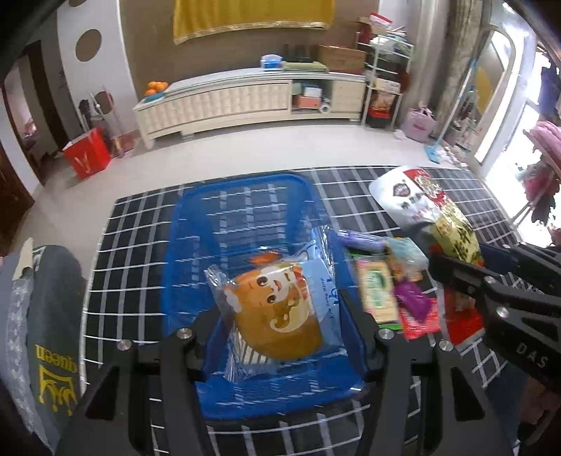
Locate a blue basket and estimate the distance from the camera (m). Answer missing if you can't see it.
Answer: (224,210), 0.27 metres
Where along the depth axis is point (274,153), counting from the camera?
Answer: 1.22 metres
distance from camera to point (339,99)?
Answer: 1.33 metres
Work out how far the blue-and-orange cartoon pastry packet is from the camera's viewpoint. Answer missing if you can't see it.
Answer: 0.08 metres
